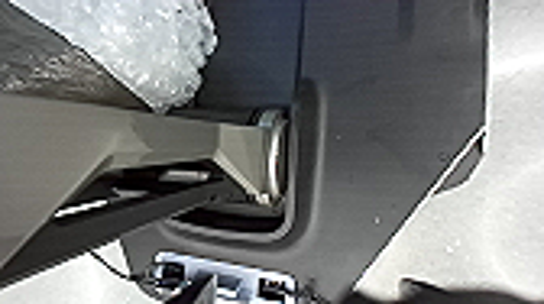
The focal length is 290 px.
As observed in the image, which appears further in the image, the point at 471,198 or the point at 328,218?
the point at 471,198

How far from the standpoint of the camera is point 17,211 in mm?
105

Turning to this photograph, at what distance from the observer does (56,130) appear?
0.120 metres

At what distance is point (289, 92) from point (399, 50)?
0.146 m

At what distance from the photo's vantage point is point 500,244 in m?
0.591

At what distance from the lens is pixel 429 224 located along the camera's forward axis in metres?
0.629

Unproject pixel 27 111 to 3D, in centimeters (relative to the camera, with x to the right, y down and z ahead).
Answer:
(-9.1, -1.5, 11.0)

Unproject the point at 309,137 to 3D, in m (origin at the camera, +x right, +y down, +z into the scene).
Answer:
(0.048, -0.018, 0.369)

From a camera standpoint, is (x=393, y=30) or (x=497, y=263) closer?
(x=393, y=30)

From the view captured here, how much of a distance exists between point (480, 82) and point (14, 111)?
0.405 metres

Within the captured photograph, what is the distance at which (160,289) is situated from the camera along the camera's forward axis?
1.512 feet

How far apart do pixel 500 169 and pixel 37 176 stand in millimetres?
715

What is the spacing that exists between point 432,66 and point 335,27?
0.128 m

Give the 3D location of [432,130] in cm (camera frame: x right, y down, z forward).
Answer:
(18.9, -2.5, 34.4)

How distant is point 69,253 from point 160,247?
0.383 m

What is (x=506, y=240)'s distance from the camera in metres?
0.586

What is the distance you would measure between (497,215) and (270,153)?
543 mm

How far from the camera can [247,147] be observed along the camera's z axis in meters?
0.283

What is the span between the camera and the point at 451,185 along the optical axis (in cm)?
35.2

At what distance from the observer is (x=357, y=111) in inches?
14.41

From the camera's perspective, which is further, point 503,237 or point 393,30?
point 503,237
